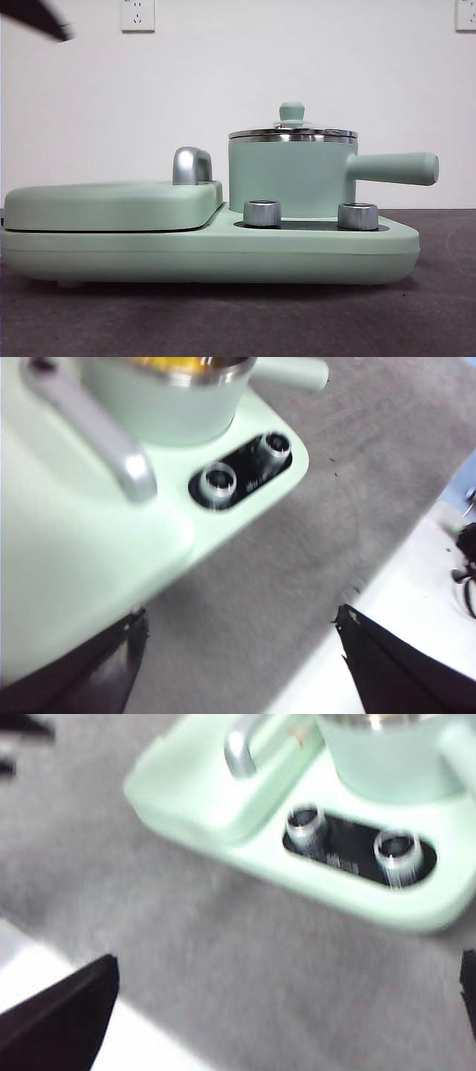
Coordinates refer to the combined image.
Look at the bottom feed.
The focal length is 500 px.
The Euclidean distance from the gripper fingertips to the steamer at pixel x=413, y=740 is 10.2 in.
